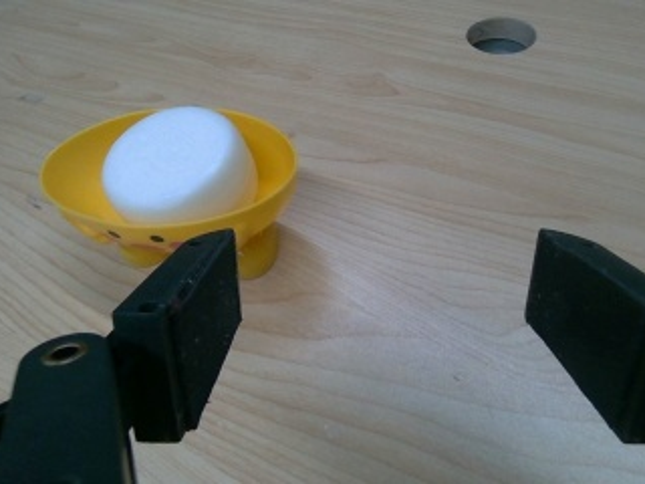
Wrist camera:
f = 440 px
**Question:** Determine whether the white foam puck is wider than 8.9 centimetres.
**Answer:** No.

